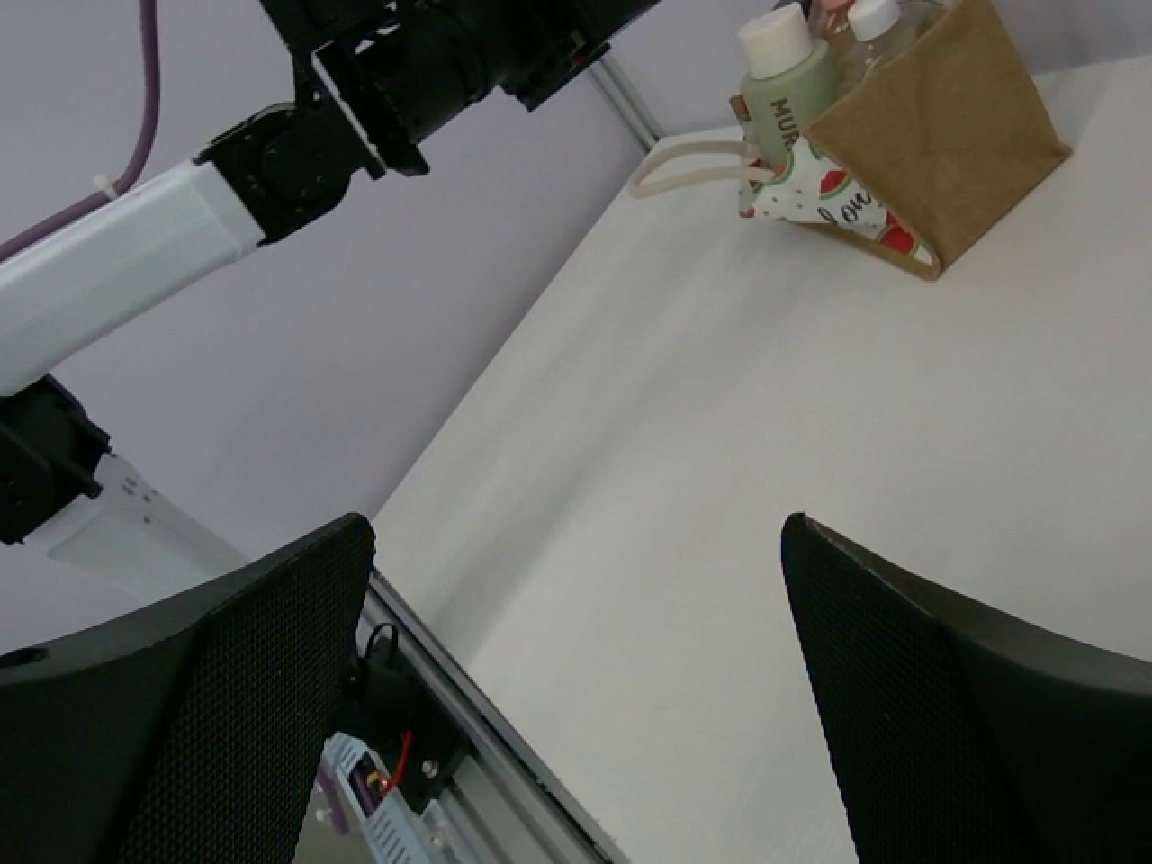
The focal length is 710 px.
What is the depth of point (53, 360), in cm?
38.9
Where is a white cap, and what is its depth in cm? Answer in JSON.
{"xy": [778, 40], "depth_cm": 50.6}
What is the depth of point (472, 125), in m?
0.876
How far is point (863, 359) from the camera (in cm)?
54.2
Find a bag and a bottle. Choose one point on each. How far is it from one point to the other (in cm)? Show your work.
Bag: at (909, 170), depth ≈ 49.8 cm
Bottle: at (789, 89), depth ≈ 51.7 cm
Difference in the image plane ≈ 10.5 cm
Depth difference = 51.7 − 49.8 = 1.9 cm
Total distance = √(difference in the image plane² + depth difference²) = √(10.5² + 1.9²) = 10.7 cm
